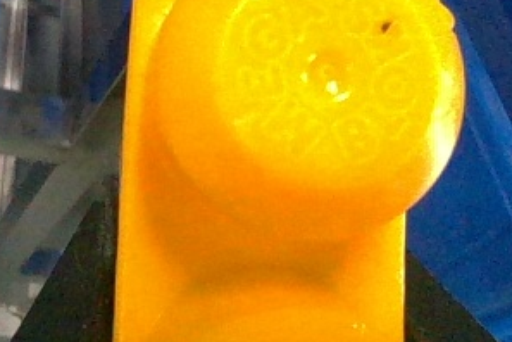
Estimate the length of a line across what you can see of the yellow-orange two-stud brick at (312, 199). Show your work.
Actual size: about 2.9 cm
Endpoints: (120, 199), (418, 200)
Size in the image = sqrt((418 - 120)^2 + (200 - 199)^2) = 298 px
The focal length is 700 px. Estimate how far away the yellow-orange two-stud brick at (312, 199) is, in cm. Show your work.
Distance from the camera = focal length * actual size / size in the image = 700 * 2.9 / 298 = 6.8 cm
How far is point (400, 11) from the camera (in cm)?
6.3
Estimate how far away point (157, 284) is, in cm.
7.1
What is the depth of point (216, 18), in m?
0.063
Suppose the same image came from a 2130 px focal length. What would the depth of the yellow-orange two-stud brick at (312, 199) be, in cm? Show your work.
Distance from the camera = focal length * actual size / size in the image = 2130 * 2.9 / 298 = 20.7 cm
